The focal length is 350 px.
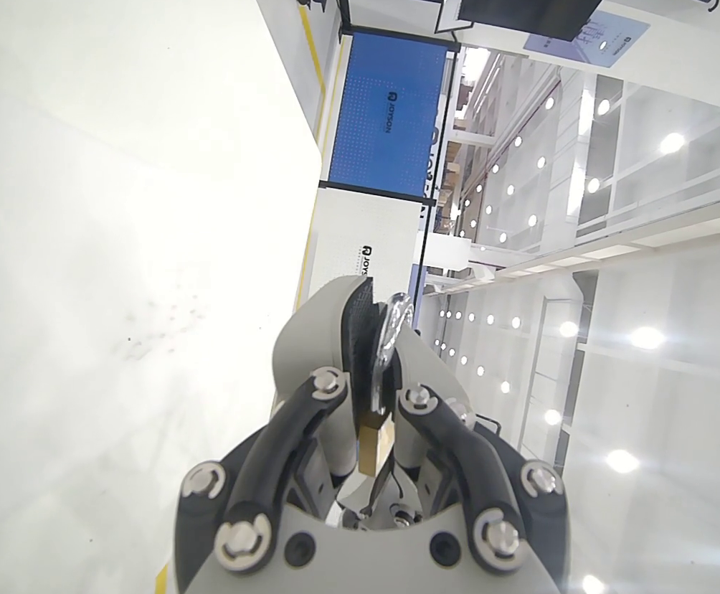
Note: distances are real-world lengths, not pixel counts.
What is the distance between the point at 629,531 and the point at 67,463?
339.71 inches

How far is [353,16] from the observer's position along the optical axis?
3.00 metres

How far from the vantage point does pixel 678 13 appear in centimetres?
218.1

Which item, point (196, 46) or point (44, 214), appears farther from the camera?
point (196, 46)

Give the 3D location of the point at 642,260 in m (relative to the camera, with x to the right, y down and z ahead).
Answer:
(5.631, -0.749, 6.364)

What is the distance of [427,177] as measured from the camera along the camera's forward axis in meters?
3.09

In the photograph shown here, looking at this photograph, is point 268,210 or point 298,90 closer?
point 268,210

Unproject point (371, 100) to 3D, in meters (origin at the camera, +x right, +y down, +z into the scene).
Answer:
(0.099, -1.760, 3.104)

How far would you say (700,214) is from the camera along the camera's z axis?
15.419 ft

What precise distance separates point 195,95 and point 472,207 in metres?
10.74

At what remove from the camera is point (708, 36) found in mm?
2197

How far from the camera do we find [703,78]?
256.3cm

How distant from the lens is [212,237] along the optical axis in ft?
1.08

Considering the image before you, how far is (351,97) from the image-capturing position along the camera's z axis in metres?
3.12

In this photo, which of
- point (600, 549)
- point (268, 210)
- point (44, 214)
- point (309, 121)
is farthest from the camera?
point (600, 549)

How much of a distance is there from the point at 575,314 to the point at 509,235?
2795mm

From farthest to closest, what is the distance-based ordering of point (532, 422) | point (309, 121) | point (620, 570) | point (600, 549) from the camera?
1. point (532, 422)
2. point (600, 549)
3. point (620, 570)
4. point (309, 121)

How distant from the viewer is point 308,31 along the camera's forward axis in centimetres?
229.8

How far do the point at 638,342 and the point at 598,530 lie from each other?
3896mm

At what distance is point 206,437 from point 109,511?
0.514 ft

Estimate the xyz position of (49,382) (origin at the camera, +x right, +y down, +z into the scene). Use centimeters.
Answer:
(-17.0, 4.7, 18.6)

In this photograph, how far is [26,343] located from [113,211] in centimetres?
8.6

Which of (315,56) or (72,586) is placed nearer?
(72,586)
